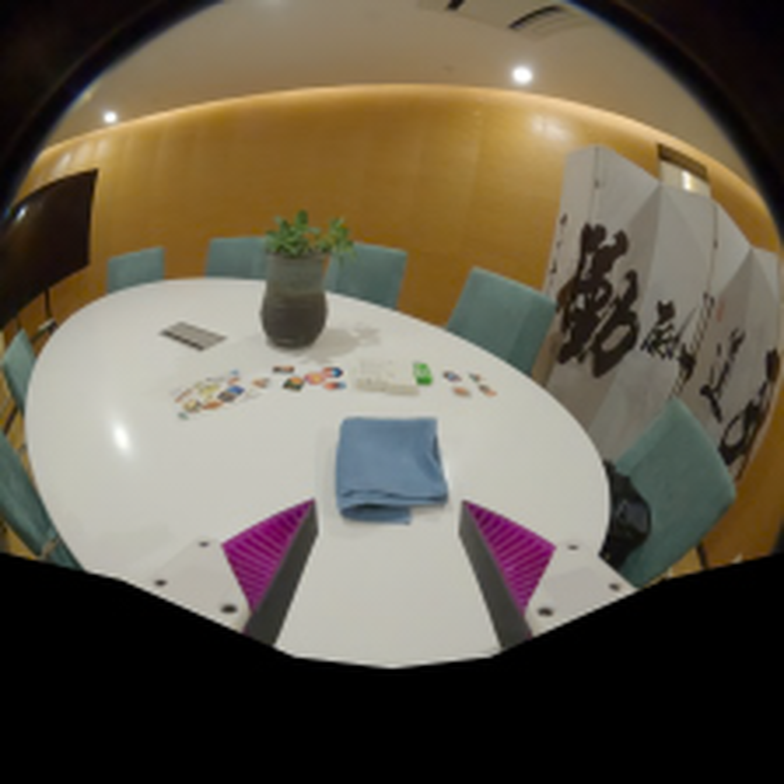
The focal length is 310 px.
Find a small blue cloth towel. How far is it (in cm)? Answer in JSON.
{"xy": [390, 463], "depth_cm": 50.8}
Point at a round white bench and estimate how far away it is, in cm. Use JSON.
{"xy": [141, 439], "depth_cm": 46.1}
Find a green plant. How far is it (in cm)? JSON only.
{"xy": [299, 288], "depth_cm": 77.5}
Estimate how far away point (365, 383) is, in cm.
73.7
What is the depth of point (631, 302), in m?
1.163
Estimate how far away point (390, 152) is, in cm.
229.4
